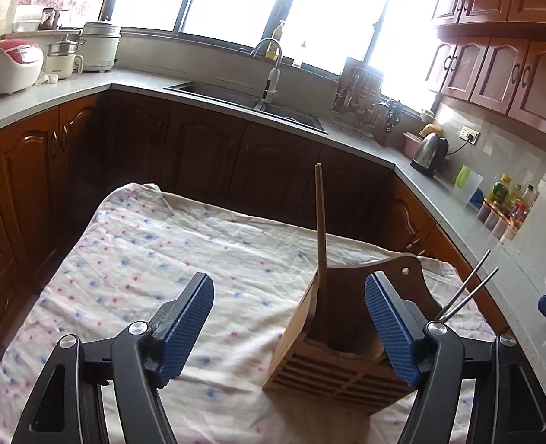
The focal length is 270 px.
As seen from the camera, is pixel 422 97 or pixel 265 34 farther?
pixel 422 97

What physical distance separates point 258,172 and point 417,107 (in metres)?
1.37

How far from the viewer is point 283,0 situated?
4.312 ft

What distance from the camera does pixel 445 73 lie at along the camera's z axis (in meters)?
1.16

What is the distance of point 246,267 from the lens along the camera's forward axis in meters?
0.41

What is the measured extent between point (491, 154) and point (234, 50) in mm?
1646

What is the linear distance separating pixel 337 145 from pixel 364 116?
0.46 meters

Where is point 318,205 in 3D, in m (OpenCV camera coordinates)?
(0.037, -0.014, 0.215)

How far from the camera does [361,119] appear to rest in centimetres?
141.6

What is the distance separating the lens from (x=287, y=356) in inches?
8.18

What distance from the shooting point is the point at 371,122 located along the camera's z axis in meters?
1.42

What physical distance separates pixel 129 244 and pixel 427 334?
1.289 feet

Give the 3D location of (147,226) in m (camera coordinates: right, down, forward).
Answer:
(-0.205, 0.010, 0.404)

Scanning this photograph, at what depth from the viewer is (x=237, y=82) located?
4.909 ft

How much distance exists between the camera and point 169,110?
105.4cm

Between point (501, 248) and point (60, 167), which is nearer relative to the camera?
point (501, 248)

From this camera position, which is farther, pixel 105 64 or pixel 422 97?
pixel 422 97

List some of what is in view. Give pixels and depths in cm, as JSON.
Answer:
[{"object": "floral tablecloth", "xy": [140, 260], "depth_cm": 34.6}]
